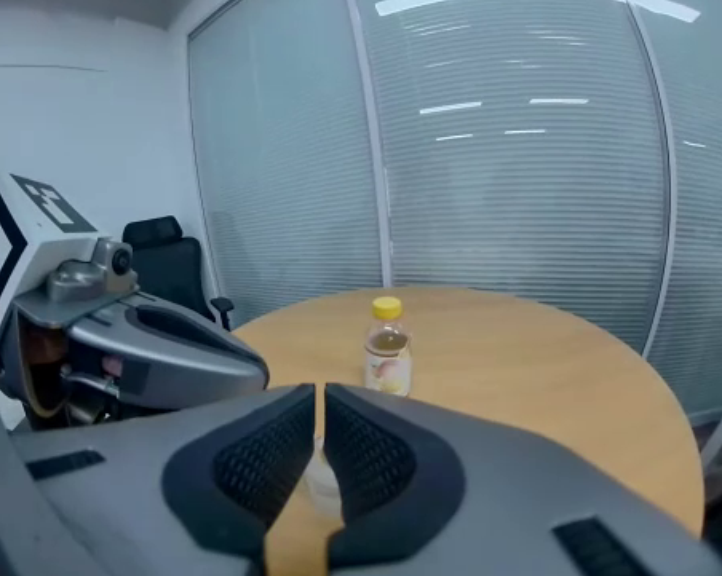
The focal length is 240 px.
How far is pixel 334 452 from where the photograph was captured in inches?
3.79

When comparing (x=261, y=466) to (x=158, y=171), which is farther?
(x=158, y=171)

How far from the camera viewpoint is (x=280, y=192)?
998 mm

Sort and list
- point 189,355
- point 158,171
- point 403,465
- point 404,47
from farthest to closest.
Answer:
point 158,171 → point 404,47 → point 189,355 → point 403,465

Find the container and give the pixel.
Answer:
(320,474)

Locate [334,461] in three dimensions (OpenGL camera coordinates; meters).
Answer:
(-0.009, -0.077, -0.096)

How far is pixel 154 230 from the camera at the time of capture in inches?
40.64

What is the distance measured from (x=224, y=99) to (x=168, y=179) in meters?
0.64

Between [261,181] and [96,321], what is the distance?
3.694ft

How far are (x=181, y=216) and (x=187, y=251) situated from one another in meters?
0.31

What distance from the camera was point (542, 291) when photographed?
0.78m

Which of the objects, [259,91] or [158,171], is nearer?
[259,91]

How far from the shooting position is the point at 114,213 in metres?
0.87

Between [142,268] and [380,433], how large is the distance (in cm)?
150.4

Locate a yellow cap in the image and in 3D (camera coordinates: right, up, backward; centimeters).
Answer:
(387,308), at (3.6, -2.8, -33.0)

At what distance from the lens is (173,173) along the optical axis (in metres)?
1.14

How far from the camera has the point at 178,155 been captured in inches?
44.42

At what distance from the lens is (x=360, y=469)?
80mm

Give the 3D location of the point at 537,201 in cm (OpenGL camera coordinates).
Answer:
(58.9, 26.5, -69.6)
